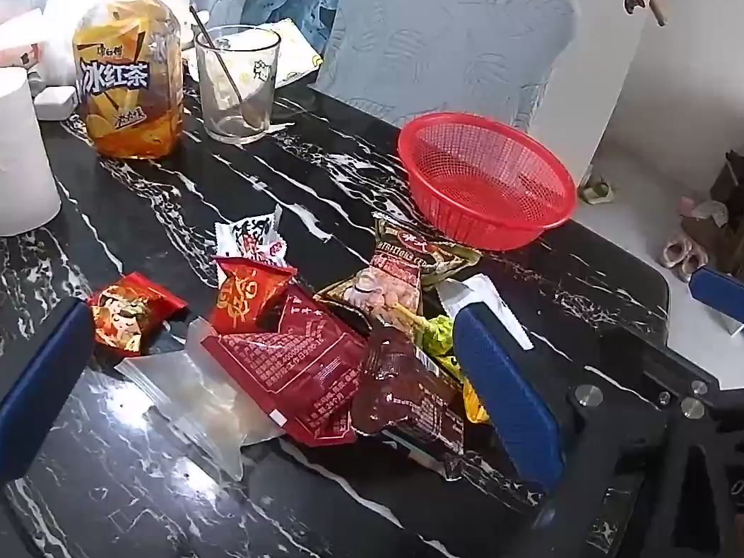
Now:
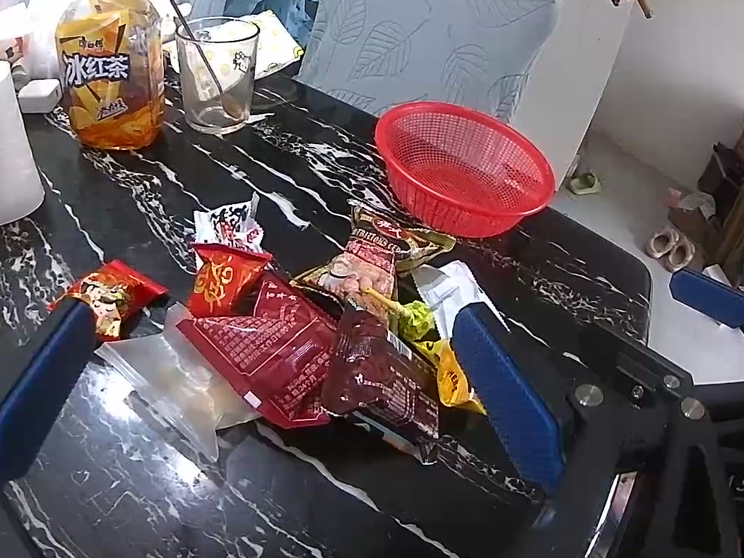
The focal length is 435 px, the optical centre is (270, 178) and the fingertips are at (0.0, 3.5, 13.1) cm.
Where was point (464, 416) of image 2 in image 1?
[488, 432]
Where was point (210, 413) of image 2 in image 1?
[234, 431]
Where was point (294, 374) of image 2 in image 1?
[321, 392]
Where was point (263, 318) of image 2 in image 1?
[289, 334]
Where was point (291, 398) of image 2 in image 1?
[318, 415]
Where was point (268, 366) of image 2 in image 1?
[295, 383]
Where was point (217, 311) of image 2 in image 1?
[241, 327]
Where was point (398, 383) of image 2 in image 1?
[427, 400]
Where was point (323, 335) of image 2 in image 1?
[351, 352]
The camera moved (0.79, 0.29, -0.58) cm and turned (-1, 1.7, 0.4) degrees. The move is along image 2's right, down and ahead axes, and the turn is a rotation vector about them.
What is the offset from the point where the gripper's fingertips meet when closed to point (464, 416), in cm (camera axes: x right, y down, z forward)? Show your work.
Same point in image 1: (488, 432)
Lens distortion: too large to triangulate
Estimated depth: about 22.6 cm
Right of the camera: about 12.3 cm
Down from the camera: about 15.2 cm
From the fingertips = (right, down, depth) - fingertips = (12.3, 15.2, 22.6) - (0.0, 3.5, 13.1) = (12.3, 11.7, 9.5) cm
Between the fingers? no
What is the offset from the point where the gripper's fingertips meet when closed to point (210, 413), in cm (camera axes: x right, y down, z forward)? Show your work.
Same point in image 1: (234, 431)
Lens distortion: too large to triangulate
Estimated depth: about 19.4 cm
Right of the camera: about -3.0 cm
Down from the camera: about 11.8 cm
From the fingertips = (right, down, depth) - fingertips = (-3.0, 11.8, 19.4) - (0.0, 3.5, 13.1) = (-3.0, 8.3, 6.3) cm
Between the fingers? no
